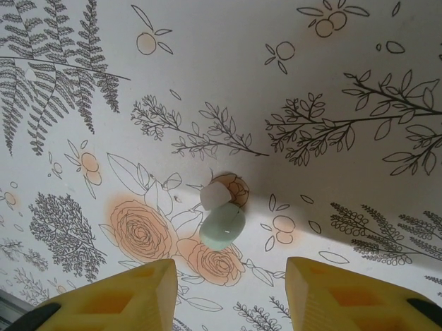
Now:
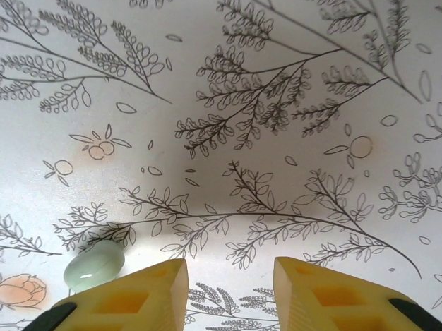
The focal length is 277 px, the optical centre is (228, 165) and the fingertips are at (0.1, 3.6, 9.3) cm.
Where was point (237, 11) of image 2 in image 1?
out of view
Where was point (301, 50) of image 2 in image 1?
out of view
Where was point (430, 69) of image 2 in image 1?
out of view
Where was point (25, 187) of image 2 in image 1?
[244, 77]
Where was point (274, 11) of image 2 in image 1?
out of view
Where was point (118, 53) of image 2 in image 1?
out of view
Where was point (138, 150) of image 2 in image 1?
[377, 19]
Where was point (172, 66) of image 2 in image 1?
out of view
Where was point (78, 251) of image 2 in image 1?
[285, 153]
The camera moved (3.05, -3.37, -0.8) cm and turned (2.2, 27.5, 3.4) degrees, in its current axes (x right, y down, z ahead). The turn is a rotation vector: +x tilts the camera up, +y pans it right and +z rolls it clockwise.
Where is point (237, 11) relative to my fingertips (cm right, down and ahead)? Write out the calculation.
Match in image 1: out of view, so can't triangulate
Depth ≈ 8.5 cm
Right of the camera = (x − centre x) × depth / focal length = (237 − 228) × 8.5 / 277 = 0.3 cm
Down from the camera = (y − centre y) × depth / focal length = (11 − 165) × 8.5 / 277 = -4.7 cm
Offset = (right, down, depth) − fingertips = (0.3, -4.7, 8.5) − (0.1, 3.6, 9.3) = (0.2, -8.3, -0.8) cm
If I closed now, would that point be between the fingertips? no
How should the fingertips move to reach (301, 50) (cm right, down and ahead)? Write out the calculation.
Match in image 1: out of view, so can't triangulate
Depth ≈ 9.1 cm
Right of the camera = (x − centre x) × depth / focal length = (301 − 228) × 9.1 / 277 = 2.4 cm
Down from the camera = (y − centre y) × depth / focal length = (50 − 165) × 9.1 / 277 = -3.8 cm
Offset = (right, down, depth) − fingertips = (2.4, -3.8, 9.1) − (0.1, 3.6, 9.3) = (2.3, -7.4, -0.2) cm
If I closed now, would that point be between the fingertips? no
